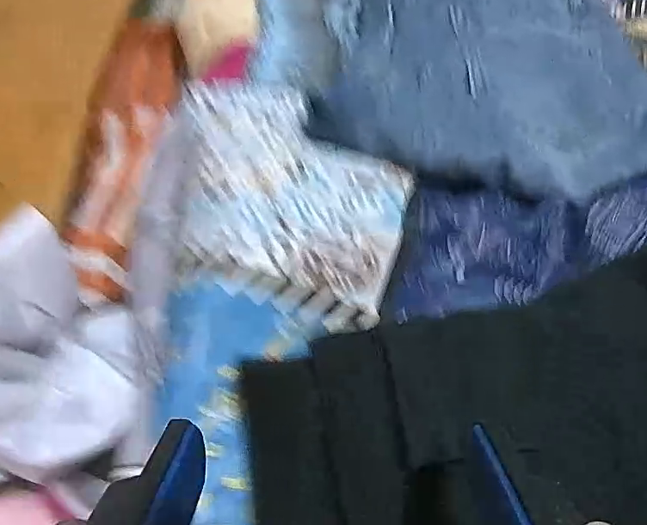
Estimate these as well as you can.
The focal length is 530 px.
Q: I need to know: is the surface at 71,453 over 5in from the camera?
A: Yes.
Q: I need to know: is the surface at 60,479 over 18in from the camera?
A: No.
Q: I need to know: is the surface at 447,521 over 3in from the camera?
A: Yes.
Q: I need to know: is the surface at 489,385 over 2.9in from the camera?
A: Yes.
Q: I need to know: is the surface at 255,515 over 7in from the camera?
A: No.
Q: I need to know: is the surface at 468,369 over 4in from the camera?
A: Yes.
